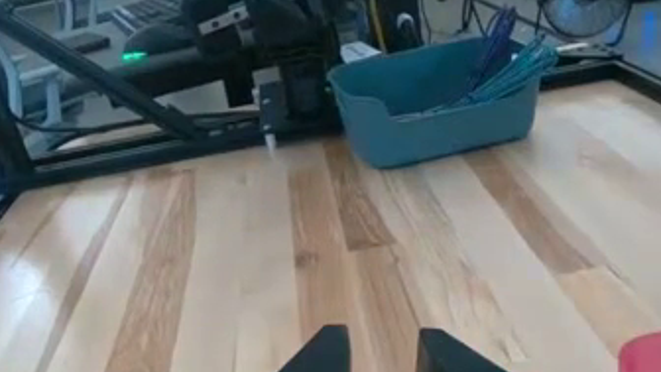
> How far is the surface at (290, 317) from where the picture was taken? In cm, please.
43.2 centimetres
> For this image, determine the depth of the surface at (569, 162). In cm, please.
58.7 centimetres
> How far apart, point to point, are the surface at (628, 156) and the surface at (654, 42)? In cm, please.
396.2 centimetres
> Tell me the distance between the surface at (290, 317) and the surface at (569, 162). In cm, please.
31.1 centimetres
